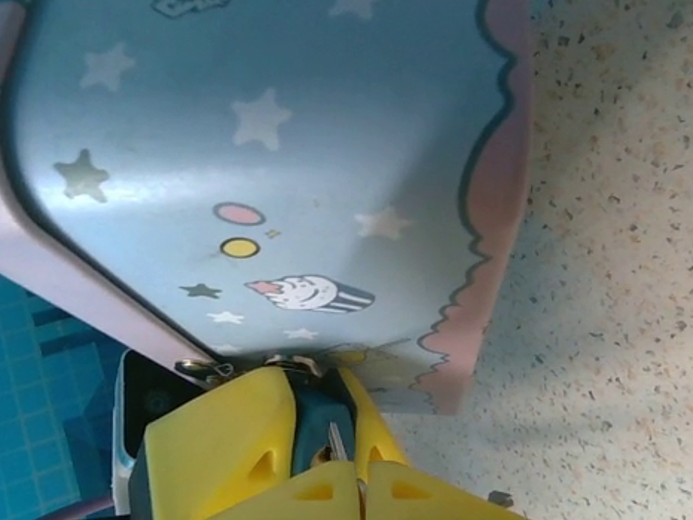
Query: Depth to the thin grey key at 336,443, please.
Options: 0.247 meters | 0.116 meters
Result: 0.116 meters
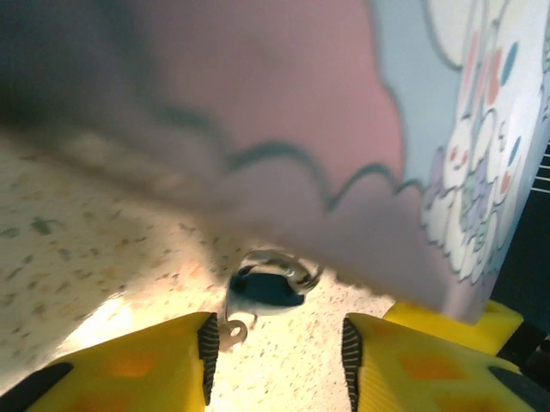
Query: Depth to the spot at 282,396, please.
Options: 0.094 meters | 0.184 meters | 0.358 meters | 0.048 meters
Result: 0.184 meters
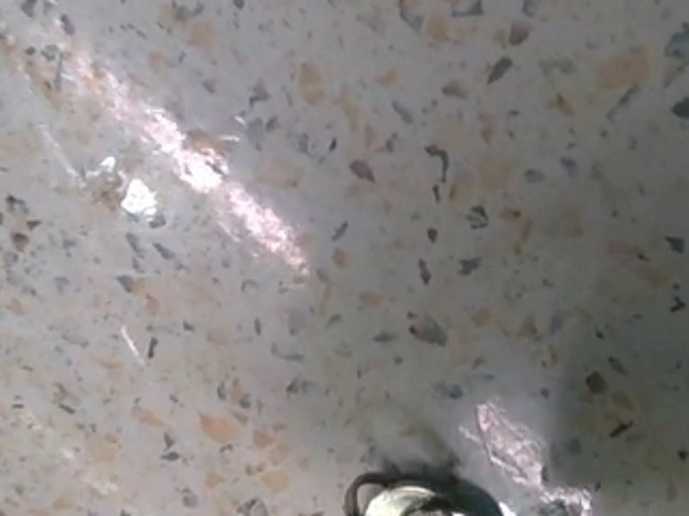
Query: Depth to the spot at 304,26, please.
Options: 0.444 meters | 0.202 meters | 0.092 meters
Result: 0.092 meters
